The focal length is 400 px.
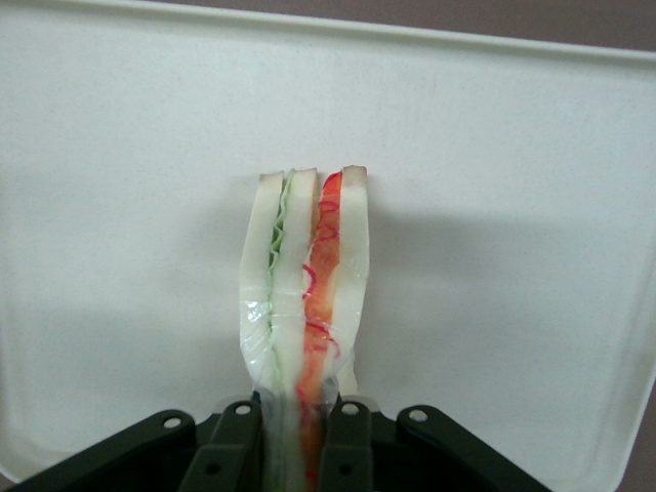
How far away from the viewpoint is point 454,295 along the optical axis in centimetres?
21.8

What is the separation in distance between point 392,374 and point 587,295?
0.117 metres

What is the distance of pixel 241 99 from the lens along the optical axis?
7.59 inches

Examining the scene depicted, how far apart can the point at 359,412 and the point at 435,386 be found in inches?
5.23

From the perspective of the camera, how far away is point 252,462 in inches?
4.01

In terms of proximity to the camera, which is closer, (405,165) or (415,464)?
(415,464)

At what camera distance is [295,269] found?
14.9cm

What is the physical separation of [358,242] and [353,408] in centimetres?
6.2

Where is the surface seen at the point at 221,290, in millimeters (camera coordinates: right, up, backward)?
(-60, -21, -218)

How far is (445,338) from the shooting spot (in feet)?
0.737

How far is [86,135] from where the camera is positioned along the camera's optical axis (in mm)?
196

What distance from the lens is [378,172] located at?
20.2cm

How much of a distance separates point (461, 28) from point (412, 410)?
6.70 inches

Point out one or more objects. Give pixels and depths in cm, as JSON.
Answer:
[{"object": "sandwich", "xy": [304, 297], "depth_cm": 14.2}, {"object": "tray", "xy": [513, 205], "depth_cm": 20.6}]

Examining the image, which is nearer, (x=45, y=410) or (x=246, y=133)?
(x=246, y=133)

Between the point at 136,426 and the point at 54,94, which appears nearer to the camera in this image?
the point at 136,426

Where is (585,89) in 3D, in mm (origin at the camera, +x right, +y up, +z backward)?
(124, 79, -192)

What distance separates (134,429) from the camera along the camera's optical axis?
10.6 cm
